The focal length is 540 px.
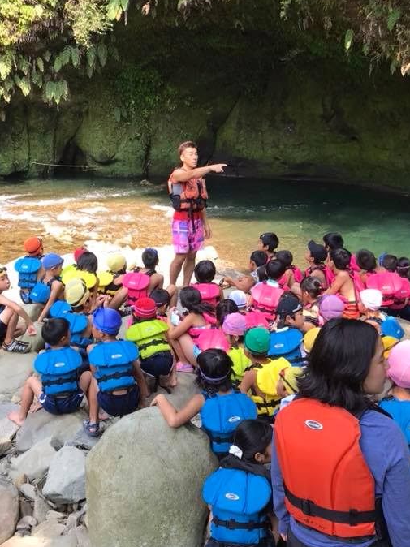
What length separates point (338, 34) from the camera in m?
12.1

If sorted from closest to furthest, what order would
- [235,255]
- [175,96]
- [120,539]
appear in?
[120,539] < [235,255] < [175,96]

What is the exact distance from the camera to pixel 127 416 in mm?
3460

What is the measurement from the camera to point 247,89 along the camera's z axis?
61.8ft

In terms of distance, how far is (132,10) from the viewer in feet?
47.4

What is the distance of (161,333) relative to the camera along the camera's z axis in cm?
489

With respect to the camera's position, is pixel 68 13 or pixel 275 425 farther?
pixel 68 13

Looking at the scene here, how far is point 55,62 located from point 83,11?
5.52 feet

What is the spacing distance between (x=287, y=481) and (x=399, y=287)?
16.3 feet

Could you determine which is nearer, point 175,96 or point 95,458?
point 95,458

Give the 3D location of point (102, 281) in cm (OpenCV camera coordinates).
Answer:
(-123, 9, 654)

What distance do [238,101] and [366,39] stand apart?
9477 millimetres

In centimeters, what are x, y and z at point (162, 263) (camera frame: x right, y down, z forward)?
(-72, -17, 925)

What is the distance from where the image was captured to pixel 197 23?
15.2 meters

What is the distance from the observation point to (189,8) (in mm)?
12930

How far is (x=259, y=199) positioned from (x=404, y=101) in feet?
16.7

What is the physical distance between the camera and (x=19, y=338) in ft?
20.1

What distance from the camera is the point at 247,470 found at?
3.00 meters

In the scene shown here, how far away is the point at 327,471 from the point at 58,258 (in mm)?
5356

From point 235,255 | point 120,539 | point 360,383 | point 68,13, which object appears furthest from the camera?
point 68,13

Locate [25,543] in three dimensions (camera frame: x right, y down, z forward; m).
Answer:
(-1.10, 1.65, 3.32)

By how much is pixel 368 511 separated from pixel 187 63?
18717 mm

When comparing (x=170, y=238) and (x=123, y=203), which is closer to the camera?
(x=170, y=238)
